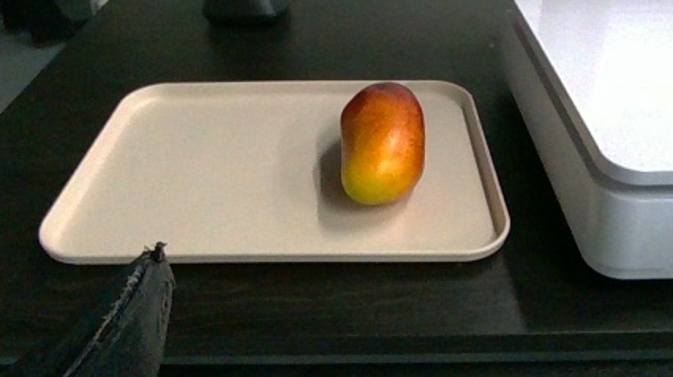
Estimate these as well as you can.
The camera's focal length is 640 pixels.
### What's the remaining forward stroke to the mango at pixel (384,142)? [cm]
~27.8 centimeters

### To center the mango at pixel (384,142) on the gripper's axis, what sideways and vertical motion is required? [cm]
right by 0.4 centimeters, then down by 16.1 centimeters

